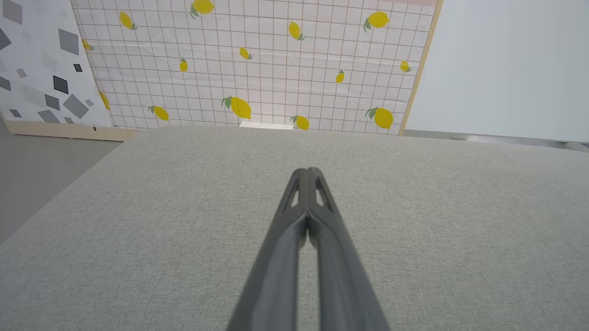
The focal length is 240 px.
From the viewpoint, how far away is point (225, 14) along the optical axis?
77.9cm

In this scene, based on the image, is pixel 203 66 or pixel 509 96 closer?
pixel 203 66

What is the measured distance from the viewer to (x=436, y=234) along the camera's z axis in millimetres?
268

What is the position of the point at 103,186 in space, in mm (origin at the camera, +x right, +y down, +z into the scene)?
(-263, 29, 328)

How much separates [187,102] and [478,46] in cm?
120.7

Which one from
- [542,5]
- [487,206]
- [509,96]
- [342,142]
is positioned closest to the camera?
[487,206]

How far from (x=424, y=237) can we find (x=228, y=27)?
85.7cm

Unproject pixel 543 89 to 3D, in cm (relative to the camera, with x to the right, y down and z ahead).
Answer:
(114.4, -34.8, 101.6)

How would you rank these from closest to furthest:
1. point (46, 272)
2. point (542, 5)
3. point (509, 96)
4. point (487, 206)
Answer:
point (46, 272)
point (487, 206)
point (542, 5)
point (509, 96)

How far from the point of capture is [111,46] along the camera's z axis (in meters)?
0.85

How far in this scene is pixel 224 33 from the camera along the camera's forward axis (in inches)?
32.01

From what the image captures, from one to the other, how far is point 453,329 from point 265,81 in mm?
878

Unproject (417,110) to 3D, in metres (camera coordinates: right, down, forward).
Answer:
(0.573, -0.259, 1.089)

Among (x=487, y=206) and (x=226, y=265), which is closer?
(x=226, y=265)

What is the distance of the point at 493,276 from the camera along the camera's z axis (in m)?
0.23

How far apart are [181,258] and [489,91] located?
1343mm

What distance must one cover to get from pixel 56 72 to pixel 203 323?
4.025 ft

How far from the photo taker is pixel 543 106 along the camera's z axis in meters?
1.06

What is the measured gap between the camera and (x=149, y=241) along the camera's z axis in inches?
9.95

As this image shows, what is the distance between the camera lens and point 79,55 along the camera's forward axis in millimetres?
866

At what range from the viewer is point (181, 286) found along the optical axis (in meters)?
0.22

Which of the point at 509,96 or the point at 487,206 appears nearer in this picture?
the point at 487,206

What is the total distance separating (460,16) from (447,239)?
100.8 cm
